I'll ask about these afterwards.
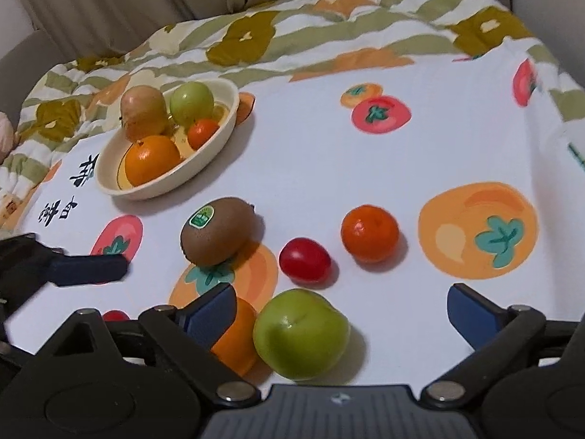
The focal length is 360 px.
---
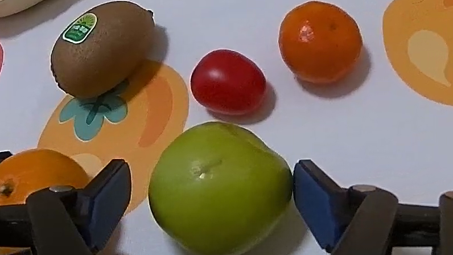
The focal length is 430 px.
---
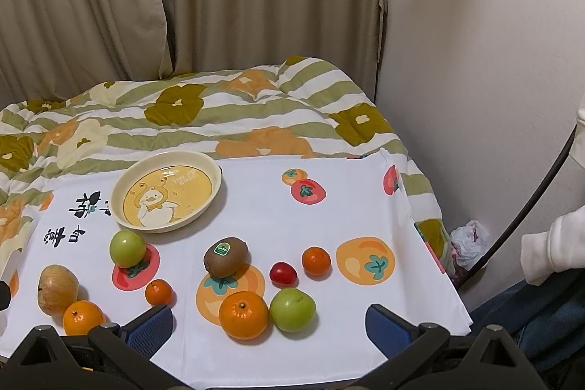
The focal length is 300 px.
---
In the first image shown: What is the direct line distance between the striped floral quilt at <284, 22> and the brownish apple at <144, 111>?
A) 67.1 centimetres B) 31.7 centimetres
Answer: A
